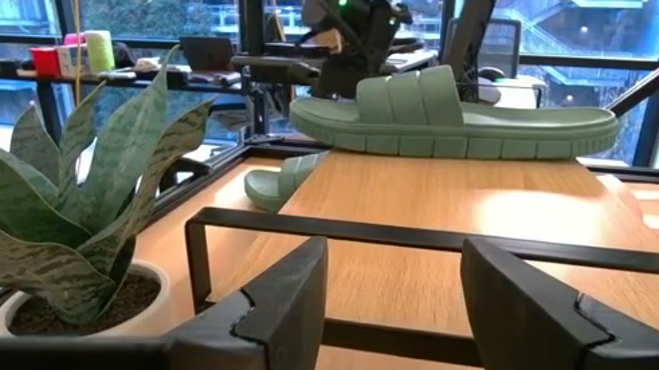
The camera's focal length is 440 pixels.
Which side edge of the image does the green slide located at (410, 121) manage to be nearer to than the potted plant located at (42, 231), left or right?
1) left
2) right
2
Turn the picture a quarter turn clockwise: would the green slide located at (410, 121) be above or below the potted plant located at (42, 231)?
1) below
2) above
1
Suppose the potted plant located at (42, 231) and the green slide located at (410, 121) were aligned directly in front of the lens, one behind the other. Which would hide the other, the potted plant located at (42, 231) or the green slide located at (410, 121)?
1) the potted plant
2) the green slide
1
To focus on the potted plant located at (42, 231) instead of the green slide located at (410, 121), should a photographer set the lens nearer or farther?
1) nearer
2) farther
1
